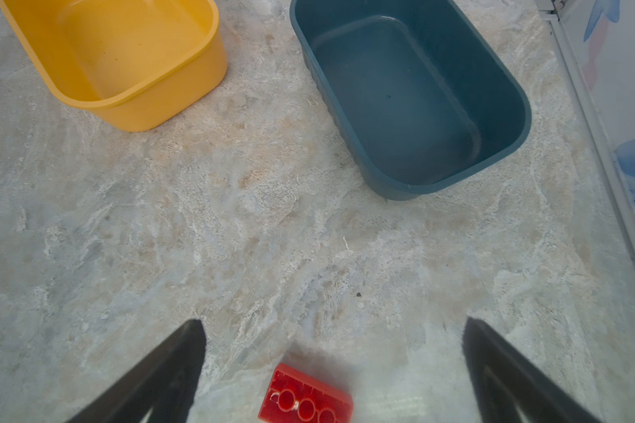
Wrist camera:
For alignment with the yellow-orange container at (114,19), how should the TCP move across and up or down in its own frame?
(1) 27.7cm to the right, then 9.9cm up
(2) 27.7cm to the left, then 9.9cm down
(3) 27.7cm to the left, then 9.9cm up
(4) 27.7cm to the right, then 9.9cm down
3
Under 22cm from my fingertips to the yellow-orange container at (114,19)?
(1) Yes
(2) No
2
